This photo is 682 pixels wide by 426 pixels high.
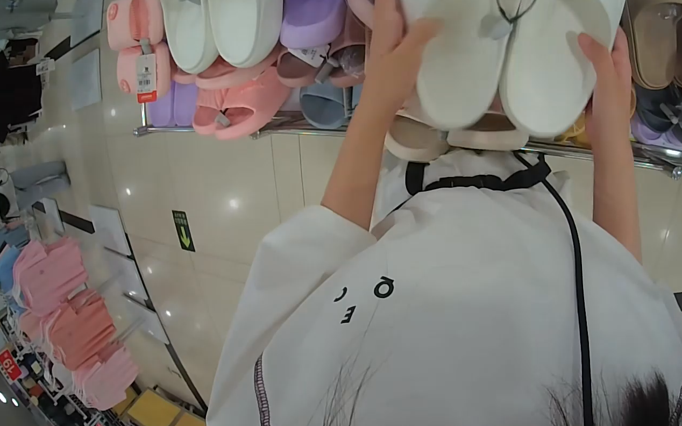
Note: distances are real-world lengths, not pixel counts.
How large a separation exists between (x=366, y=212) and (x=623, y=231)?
10.98 inches

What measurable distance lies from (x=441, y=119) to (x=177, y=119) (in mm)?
592

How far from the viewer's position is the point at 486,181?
355 mm

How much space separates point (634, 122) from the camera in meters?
0.425

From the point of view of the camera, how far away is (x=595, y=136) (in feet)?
0.761

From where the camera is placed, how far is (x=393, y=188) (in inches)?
17.41

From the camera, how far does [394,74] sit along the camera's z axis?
0.258 m

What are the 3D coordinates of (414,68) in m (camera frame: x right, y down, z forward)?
(0.059, -0.121, 0.252)

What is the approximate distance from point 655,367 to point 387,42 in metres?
0.320

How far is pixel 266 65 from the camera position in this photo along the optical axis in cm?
51.1

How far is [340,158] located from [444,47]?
0.144 m

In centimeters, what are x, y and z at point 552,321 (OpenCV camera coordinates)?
(12.6, 7.0, 16.4)

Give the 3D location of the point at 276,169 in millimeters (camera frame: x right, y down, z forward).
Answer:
(-317, -208, 1589)

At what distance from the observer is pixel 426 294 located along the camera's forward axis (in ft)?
0.641

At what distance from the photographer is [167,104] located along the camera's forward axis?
0.650 m

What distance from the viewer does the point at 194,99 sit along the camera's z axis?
62.0 centimetres

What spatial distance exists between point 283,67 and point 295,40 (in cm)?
12.6
